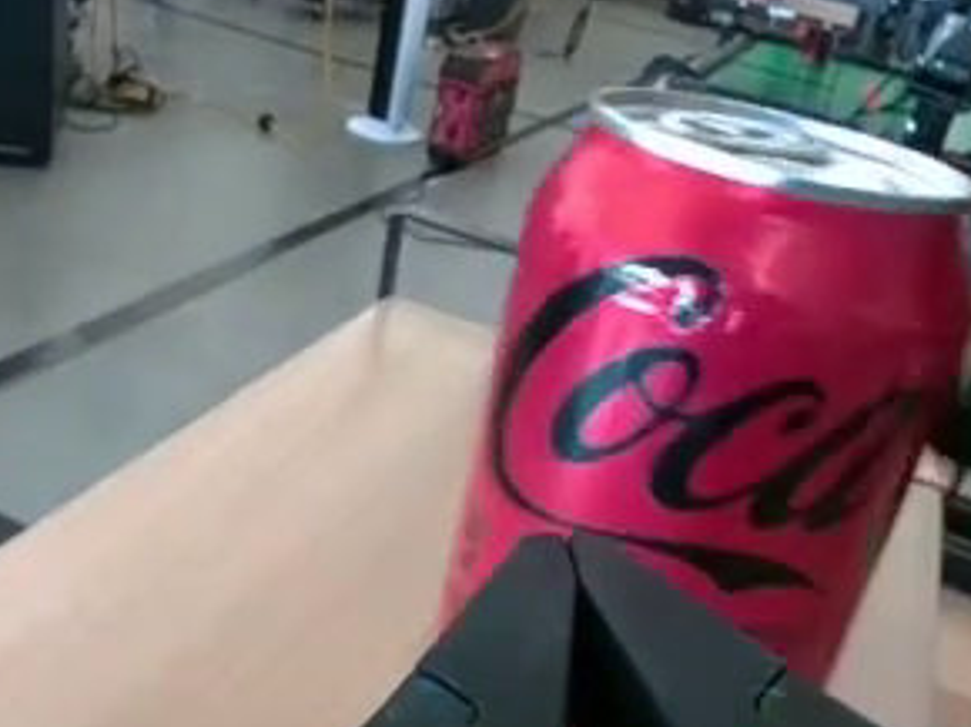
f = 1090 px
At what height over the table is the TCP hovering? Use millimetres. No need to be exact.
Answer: Approximately 90 mm.
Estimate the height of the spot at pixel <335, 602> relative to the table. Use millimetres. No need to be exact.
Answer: Approximately 0 mm.
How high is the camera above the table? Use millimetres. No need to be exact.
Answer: Approximately 157 mm.
